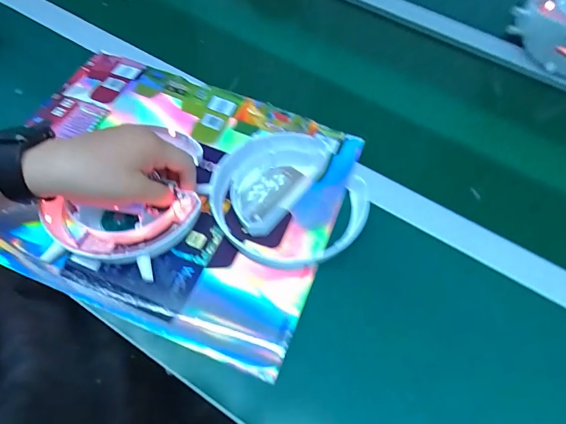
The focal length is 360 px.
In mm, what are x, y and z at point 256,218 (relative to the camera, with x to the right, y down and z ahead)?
(-25, 6, 345)

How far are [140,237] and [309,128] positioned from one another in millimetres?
231

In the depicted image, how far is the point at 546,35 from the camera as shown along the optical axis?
0.513 metres

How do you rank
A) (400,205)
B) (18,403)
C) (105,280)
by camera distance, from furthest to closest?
(400,205) → (105,280) → (18,403)

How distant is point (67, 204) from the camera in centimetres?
34.0

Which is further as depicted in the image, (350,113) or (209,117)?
(350,113)

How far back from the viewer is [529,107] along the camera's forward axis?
59.6cm

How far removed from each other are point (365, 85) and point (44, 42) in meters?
0.539

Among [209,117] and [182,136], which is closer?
[182,136]

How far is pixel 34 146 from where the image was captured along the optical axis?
282 millimetres

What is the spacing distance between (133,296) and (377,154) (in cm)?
29.9

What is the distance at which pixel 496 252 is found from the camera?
1.252 feet

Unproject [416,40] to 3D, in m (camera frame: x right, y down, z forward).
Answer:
(0.227, -0.293, 0.619)

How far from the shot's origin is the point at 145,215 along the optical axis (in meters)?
0.338

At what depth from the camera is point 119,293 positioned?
1.105 ft

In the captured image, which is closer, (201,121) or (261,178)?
(261,178)

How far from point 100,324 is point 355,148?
32.2 cm

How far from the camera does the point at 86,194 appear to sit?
303 millimetres

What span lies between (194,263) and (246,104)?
0.208m

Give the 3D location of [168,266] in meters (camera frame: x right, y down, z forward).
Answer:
(-0.109, 0.051, 0.345)

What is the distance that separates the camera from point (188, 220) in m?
0.349

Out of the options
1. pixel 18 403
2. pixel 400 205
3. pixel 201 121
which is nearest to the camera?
pixel 18 403

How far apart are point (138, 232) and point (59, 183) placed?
0.077 meters
